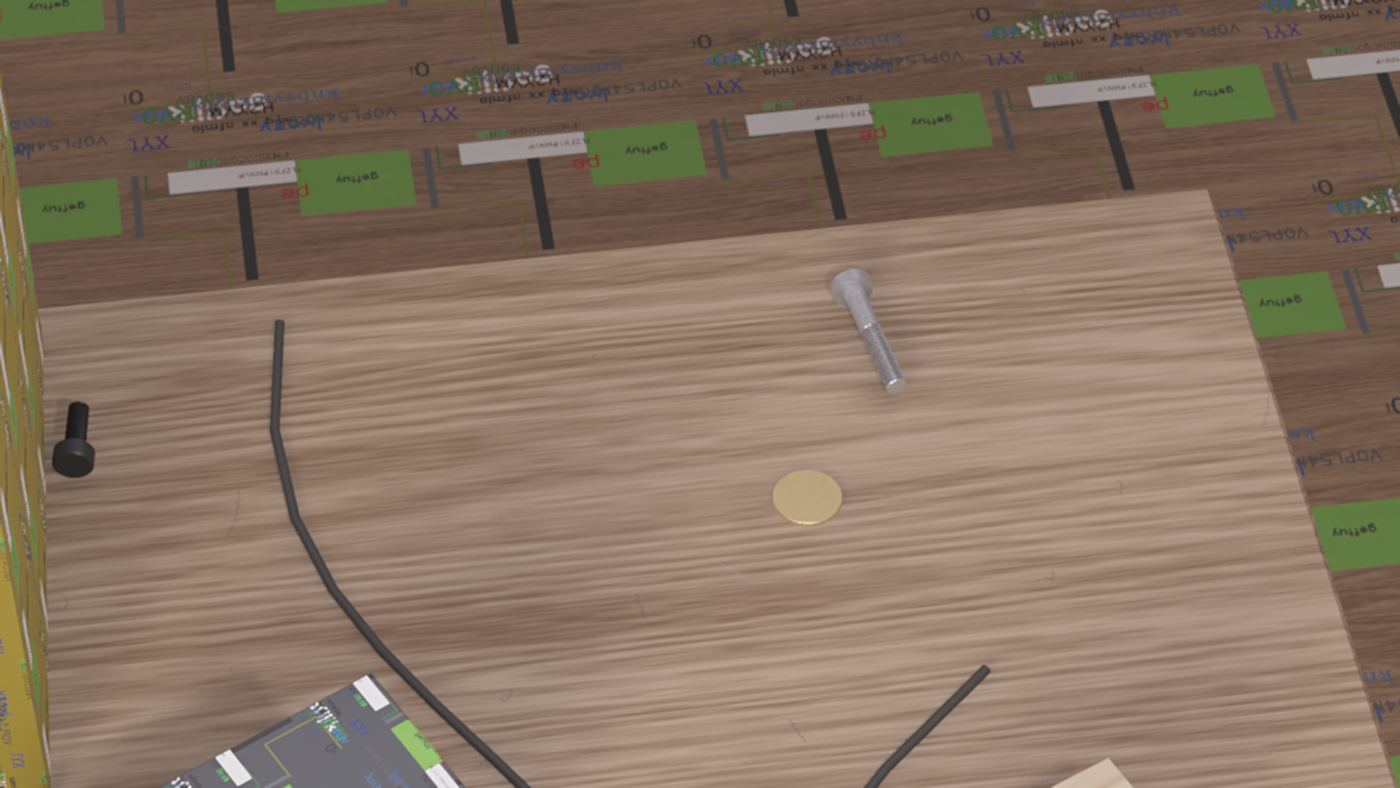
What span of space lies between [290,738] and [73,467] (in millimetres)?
226

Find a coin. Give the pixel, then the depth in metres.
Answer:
(807, 498), 1.545 metres

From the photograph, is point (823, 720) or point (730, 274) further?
point (730, 274)

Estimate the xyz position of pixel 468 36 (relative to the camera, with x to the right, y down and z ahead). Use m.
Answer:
(-0.150, -0.232, 2.789)

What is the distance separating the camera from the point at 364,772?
1.350 m

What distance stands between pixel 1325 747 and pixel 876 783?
0.156 metres

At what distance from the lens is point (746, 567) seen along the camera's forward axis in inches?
60.12

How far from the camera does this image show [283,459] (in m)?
1.553

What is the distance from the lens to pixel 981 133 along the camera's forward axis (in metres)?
2.735

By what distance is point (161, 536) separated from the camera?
1534 mm

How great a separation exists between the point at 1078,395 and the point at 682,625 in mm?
181

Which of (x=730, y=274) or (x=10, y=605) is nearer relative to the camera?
(x=10, y=605)

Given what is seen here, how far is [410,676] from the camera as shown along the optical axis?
4.885 feet

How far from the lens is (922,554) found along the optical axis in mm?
1532

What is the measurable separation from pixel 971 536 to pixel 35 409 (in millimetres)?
336

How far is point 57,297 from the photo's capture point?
8.646ft

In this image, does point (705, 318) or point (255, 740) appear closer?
point (255, 740)

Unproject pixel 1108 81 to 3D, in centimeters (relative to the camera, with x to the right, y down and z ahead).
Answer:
(26.2, -20.1, 276.7)
